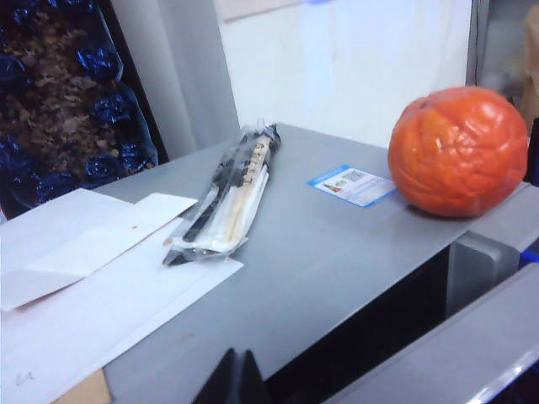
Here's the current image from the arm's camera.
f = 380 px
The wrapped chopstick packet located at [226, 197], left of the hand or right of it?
left

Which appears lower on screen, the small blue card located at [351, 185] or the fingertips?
the fingertips

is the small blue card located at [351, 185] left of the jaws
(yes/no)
no

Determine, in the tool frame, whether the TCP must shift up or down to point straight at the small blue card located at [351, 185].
down

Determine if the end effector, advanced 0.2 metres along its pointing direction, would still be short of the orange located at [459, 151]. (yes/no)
no

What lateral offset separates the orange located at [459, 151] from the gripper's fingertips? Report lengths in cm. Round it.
right: 10 centimetres

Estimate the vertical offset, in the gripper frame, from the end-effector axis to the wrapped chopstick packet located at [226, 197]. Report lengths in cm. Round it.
down: 5 centimetres

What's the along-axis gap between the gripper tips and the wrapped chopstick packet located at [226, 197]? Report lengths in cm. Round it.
roughly 19 centimetres

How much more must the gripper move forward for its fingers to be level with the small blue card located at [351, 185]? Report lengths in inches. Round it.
roughly 8 inches

